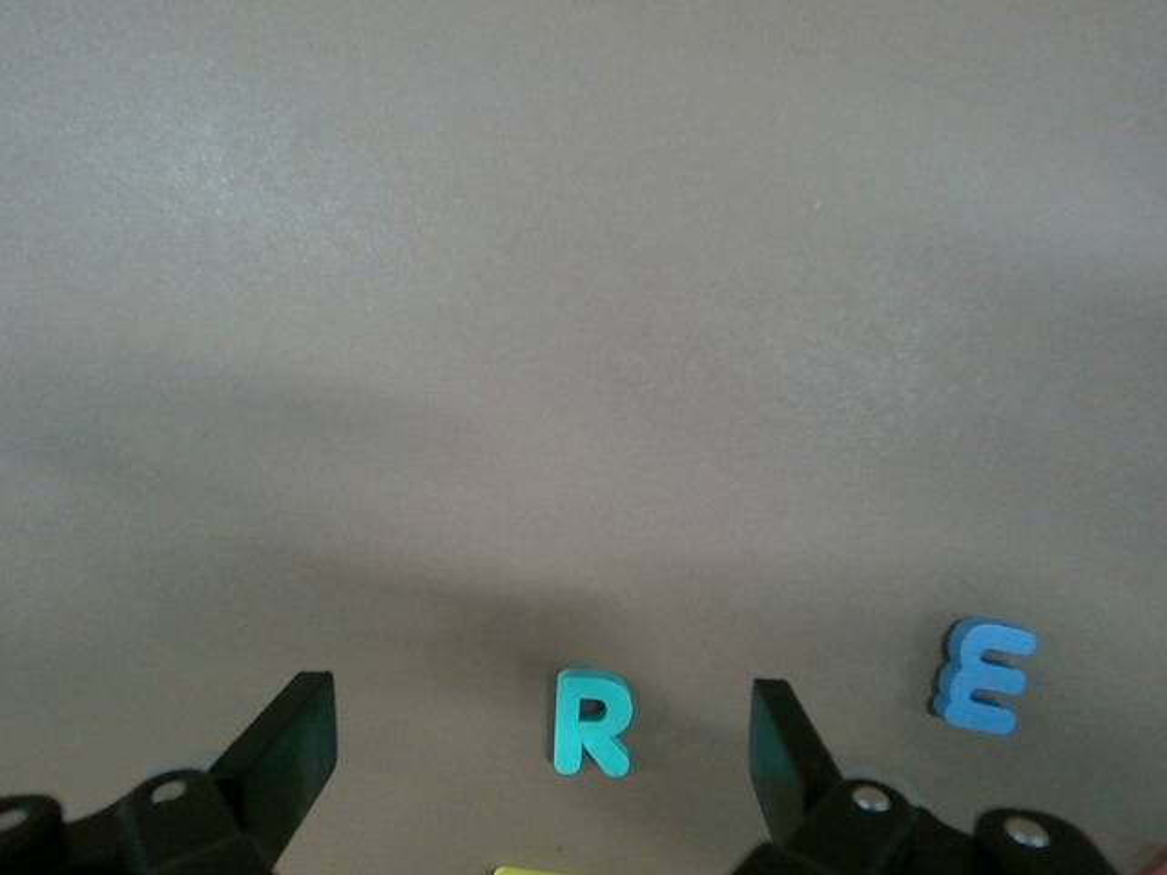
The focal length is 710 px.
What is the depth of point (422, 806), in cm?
24.2
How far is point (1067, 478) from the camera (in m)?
0.233
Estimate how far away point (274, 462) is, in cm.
23.2
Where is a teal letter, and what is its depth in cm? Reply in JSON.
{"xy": [589, 730], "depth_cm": 22.9}
